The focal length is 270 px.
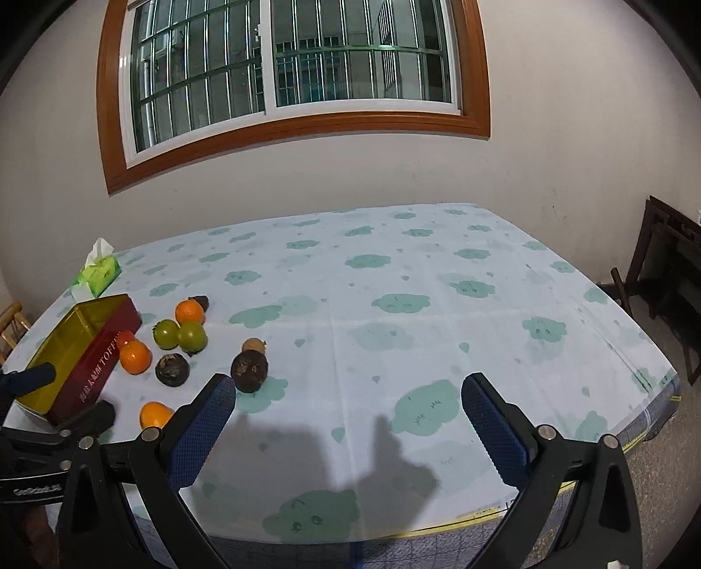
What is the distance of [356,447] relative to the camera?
178mm

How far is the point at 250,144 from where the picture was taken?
0.743 meters

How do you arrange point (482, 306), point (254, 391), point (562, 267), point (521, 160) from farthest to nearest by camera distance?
point (521, 160)
point (562, 267)
point (482, 306)
point (254, 391)

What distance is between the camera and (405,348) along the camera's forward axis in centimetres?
26.3

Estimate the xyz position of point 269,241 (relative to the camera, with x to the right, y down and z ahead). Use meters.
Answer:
(-0.166, -0.117, 0.540)

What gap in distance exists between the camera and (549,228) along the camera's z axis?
92.4 centimetres

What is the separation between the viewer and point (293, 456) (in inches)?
6.82

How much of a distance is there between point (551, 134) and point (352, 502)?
1.298 m

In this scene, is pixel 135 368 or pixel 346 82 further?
pixel 346 82

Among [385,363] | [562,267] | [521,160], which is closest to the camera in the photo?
[385,363]

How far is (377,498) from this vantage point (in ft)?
0.468

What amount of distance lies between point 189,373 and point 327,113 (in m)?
0.897

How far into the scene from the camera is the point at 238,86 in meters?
0.784

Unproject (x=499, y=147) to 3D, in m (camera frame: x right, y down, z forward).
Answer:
(0.558, -0.556, 0.770)

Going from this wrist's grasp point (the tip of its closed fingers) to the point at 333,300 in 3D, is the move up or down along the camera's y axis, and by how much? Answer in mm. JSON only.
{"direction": "up", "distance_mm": 33}

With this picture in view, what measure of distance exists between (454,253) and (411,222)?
0.591 feet

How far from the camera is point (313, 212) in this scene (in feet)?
2.891

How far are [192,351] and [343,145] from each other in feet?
2.527

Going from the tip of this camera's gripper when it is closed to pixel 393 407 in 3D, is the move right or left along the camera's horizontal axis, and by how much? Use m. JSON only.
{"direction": "right", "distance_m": 0.036}

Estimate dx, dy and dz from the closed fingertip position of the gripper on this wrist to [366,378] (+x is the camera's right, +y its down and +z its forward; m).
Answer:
(0.015, 0.036, 0.106)

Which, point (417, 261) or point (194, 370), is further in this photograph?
point (417, 261)

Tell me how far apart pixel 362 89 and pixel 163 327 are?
1074 millimetres

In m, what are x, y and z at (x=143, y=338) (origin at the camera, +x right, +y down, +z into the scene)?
(-0.287, 0.058, 0.295)

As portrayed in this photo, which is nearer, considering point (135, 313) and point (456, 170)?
point (135, 313)

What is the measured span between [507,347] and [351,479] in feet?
0.660

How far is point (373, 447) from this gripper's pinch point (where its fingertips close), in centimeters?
9.1

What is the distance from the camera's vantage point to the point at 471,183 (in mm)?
842
